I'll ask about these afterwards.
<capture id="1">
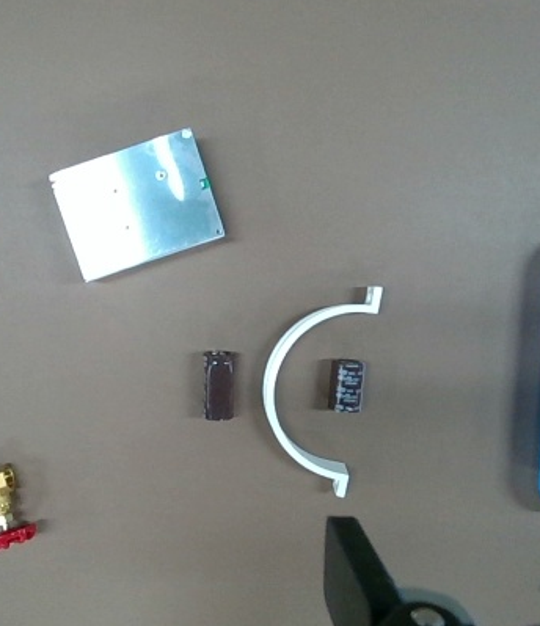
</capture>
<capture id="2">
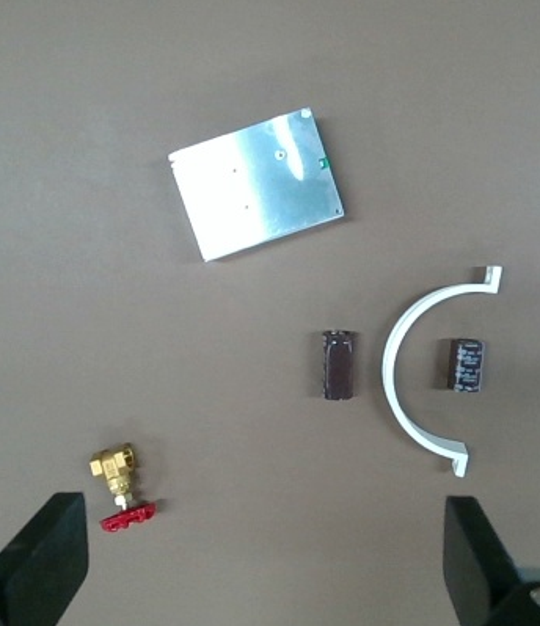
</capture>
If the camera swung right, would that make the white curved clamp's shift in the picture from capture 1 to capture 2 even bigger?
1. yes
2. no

2.

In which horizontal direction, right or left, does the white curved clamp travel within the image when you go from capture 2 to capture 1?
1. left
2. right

1.

